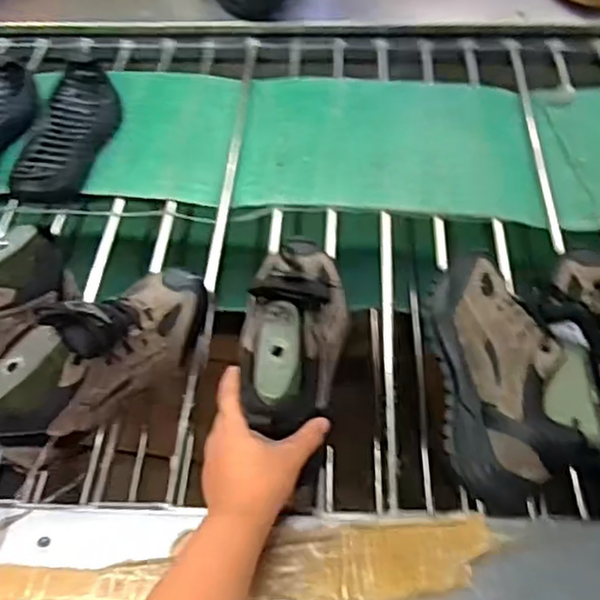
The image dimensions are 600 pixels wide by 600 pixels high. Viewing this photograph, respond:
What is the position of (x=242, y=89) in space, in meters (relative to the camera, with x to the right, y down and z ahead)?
(-0.093, -0.340, 1.133)

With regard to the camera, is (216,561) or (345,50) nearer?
(216,561)

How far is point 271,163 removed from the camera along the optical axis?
3.289ft

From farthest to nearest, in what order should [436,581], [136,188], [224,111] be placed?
1. [224,111]
2. [136,188]
3. [436,581]

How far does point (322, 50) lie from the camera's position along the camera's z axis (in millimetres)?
1179

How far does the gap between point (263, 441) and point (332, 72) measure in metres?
0.745

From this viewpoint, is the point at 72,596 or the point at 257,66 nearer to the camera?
the point at 72,596

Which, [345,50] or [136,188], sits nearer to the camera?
[136,188]

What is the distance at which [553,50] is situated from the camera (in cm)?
118.5

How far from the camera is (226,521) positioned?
52.7 cm

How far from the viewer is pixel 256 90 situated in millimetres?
1125

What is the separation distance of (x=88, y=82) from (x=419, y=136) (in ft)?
1.724

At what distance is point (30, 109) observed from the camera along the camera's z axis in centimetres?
105.8

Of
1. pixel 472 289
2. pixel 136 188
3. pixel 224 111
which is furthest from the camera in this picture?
pixel 224 111

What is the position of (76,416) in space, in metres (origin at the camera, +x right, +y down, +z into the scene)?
(-0.214, 0.111, 0.668)

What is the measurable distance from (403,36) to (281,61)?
8.41 inches

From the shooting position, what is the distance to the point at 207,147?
3.383 feet

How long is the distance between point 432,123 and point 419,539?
2.138ft

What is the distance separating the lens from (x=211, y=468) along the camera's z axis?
602 millimetres

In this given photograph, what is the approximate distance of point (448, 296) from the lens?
74.7 centimetres

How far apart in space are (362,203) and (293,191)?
9.7 cm

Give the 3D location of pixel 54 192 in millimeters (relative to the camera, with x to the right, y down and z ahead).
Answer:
(-331, -145, 946)

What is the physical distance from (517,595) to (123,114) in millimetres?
862
